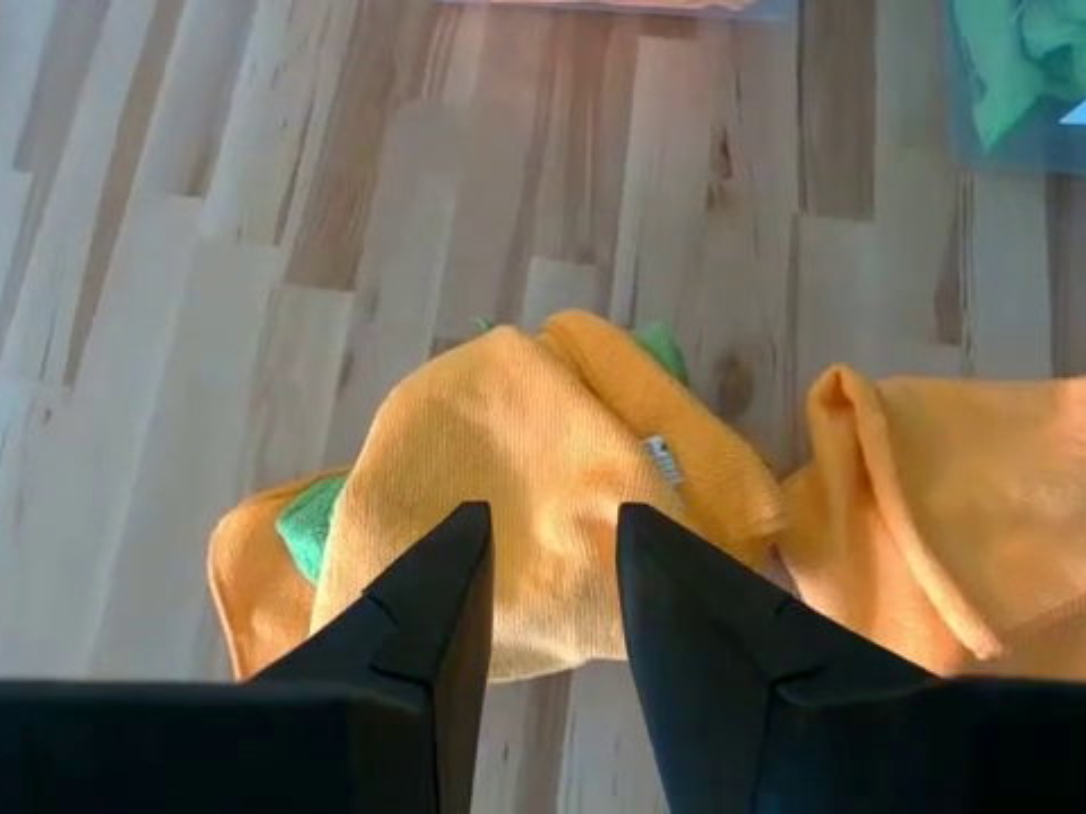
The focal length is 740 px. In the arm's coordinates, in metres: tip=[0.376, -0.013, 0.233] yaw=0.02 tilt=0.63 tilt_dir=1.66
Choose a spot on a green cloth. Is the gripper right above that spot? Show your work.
Green cloth: pixel (302, 523)
Spot straight below the gripper: (550, 594)
Offset right in the picture ≈ -0.109 m
Offset up in the picture ≈ 0.032 m
Picture right, in the arm's axes = (cos(yaw), sin(yaw)) = (cos(0.02), sin(0.02)) = (1.000, 0.020)
Picture up, in the arm's axes = (-sin(yaw), cos(yaw)) = (-0.020, 1.000)
Move = offset right × picture right + offset up × picture up = -0.109 × (1.000, 0.020) + 0.032 × (-0.020, 1.000) = (-0.110, 0.030) m
Goal = tip + move = (0.376, -0.013) + (-0.110, 0.030) = (0.266, 0.017) m
Distance to move = √((-0.110)² + 0.030²) = 0.114 m
Lined up (within 0.02 m)? 0.114 ≥ 0.02, so no
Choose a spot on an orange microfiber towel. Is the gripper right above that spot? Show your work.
Orange microfiber towel: pixel (1001, 507)
Spot straight below the gripper: (550, 594)
Offset right in the picture ≈ 0.202 m
Offset up in the picture ≈ 0.037 m
Picture right, in the arm's axes = (cos(yaw), sin(yaw)) = (cos(0.02), sin(0.02)) = (1.000, 0.020)
Picture up, in the arm's axes = (-sin(yaw), cos(yaw)) = (-0.020, 1.000)
Move = offset right × picture right + offset up × picture up = 0.202 × (1.000, 0.020) + 0.037 × (-0.020, 1.000) = (0.201, 0.041) m
Goal = tip + move = (0.376, -0.013) + (0.201, 0.041) = (0.577, 0.028) m
Distance to move = √(0.201² + 0.041²) = 0.205 m
Lined up (within 0.02 m)? 0.205 ≥ 0.02, so no
